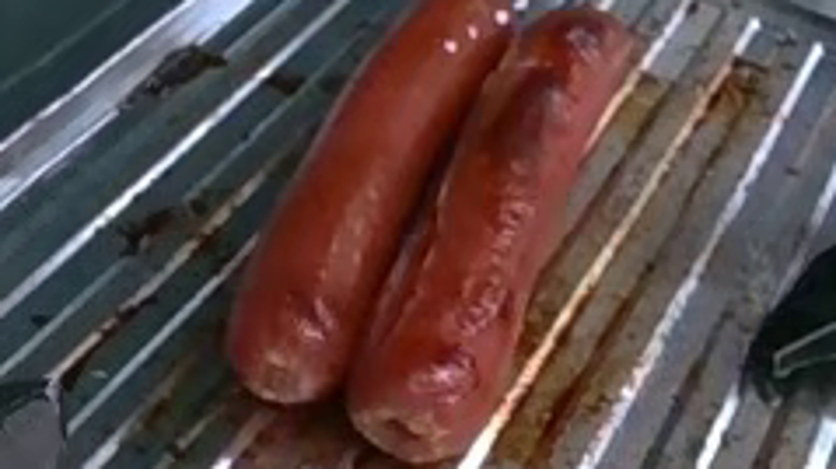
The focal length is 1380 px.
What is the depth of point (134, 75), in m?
0.23
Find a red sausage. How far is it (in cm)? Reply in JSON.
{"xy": [435, 362], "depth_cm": 18.2}
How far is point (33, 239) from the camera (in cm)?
20.6
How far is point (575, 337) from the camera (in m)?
0.21
